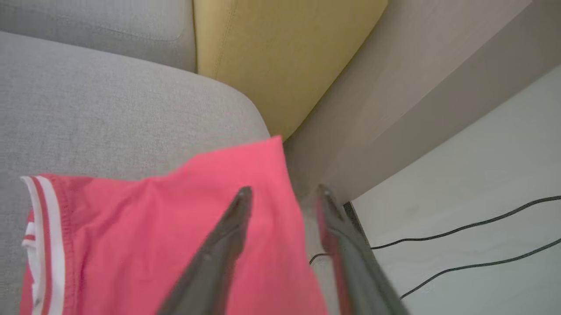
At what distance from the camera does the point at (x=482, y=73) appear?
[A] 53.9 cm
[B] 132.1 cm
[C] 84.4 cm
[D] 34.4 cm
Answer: [D]
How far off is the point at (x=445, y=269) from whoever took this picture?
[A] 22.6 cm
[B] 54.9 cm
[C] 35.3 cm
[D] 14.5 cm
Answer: [B]
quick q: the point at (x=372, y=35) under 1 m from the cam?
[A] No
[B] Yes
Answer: [B]
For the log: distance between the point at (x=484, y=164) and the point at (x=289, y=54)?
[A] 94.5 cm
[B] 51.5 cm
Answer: [B]
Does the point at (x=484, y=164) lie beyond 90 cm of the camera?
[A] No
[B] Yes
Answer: [A]
